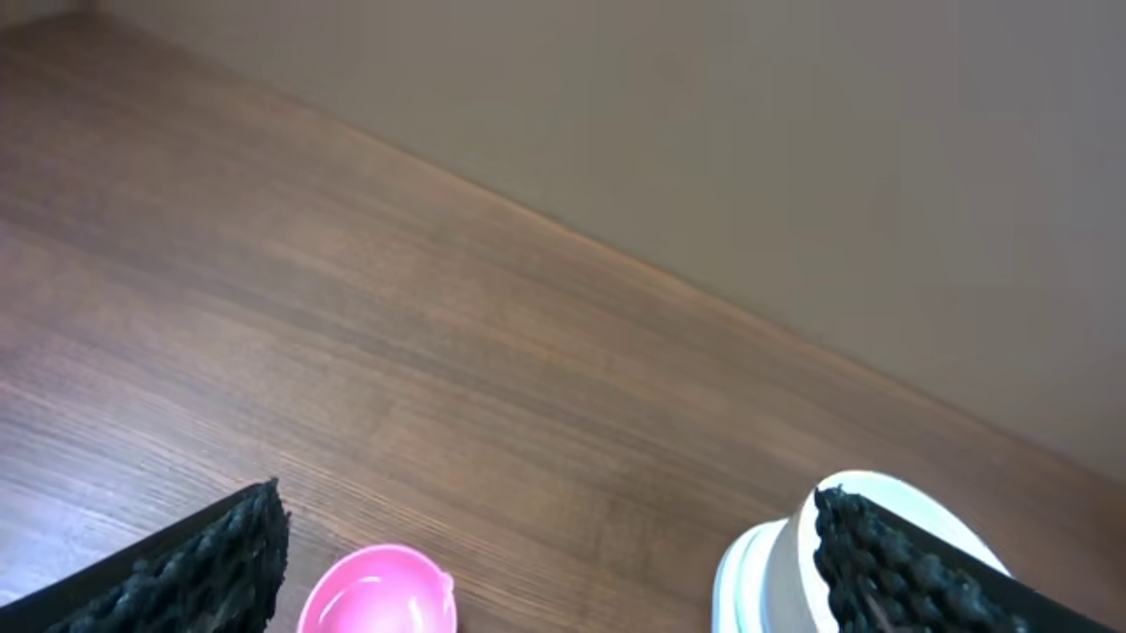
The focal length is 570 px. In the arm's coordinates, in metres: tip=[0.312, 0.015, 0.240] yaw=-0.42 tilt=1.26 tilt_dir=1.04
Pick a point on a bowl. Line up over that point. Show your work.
Bowl: at (796, 554)
Spot straight below the gripper: below the image
Error right in the image ≈ 0.186 m
Error up in the image ≈ 0.080 m
Image right, in the arm's axes = (cos(yaw), sin(yaw)) = (cos(-0.42), sin(-0.42)) = (0.913, -0.408)
Image up, in the arm's axes = (-sin(yaw), cos(yaw)) = (0.408, 0.913)
Move = error right · image right + error up · image up = 0.186 · (0.913, -0.408) + 0.080 · (0.408, 0.913) = (0.202, -0.003) m
Goal = tip + move = (0.312, 0.015) + (0.202, -0.003) = (0.514, 0.012) m
Length of the move = √(0.202² + (-0.003)²) = 0.202 m
Lined up to begin with (within 0.02 m)? 0.202 ≥ 0.02, so no
